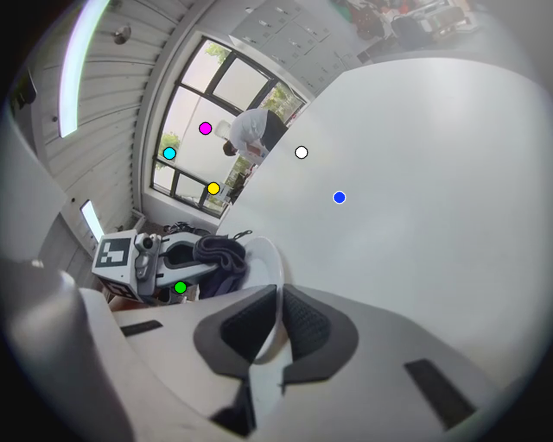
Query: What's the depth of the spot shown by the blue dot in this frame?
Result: 11.9 centimeters
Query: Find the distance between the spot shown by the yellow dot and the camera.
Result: 316.5 centimeters
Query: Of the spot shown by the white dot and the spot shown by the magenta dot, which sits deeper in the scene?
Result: the spot shown by the magenta dot
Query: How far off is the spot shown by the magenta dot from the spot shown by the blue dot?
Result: 323.5 centimeters
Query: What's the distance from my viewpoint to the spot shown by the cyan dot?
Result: 231.5 centimeters
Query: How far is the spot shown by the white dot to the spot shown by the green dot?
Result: 31.4 centimeters
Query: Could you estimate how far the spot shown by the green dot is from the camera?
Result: 16.6 centimeters
